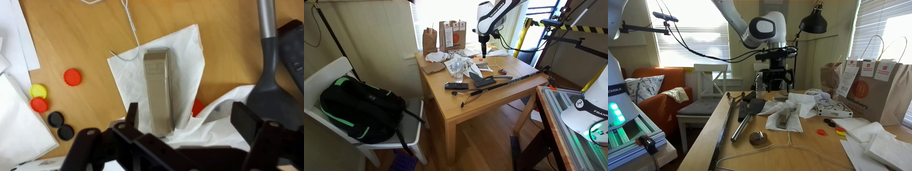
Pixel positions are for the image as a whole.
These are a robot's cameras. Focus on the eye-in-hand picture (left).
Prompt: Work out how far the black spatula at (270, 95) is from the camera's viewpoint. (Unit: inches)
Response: About 10.7 inches from the camera.

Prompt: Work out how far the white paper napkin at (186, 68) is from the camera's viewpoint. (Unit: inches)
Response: About 10.8 inches from the camera.

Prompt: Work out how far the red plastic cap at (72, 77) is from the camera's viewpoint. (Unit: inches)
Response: About 12.6 inches from the camera.

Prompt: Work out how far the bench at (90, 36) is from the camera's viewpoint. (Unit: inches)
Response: About 12.0 inches from the camera.

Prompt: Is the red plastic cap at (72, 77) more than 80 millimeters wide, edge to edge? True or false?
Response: False

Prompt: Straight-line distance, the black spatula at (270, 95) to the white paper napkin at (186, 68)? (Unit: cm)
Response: 13.7 centimeters or so.

